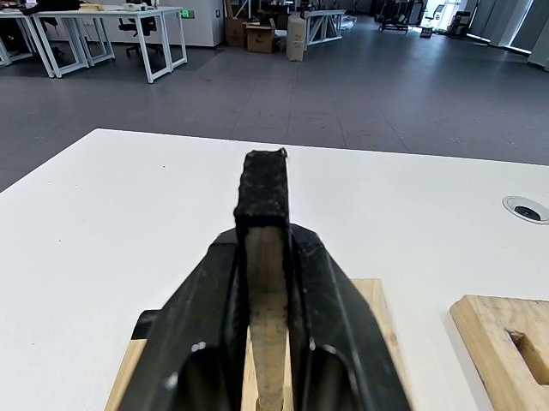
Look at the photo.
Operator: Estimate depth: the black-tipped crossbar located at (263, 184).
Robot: approx. 8cm
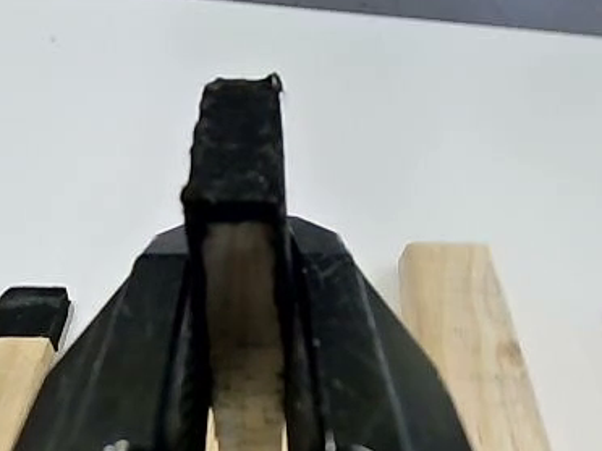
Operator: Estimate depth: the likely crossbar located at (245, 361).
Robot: approx. 7cm
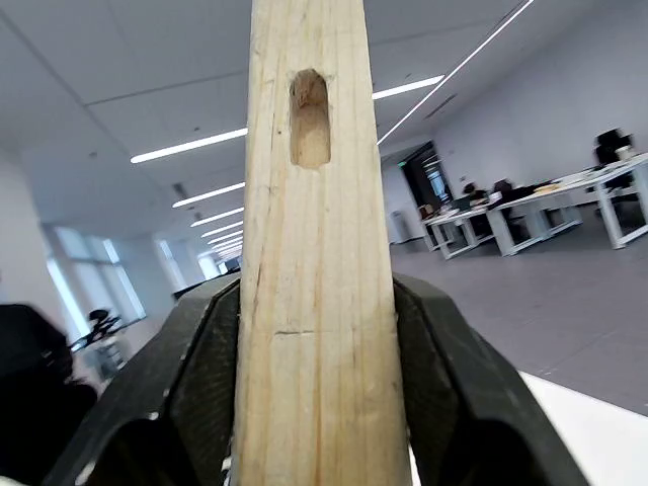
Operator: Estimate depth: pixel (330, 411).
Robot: approx. 7cm
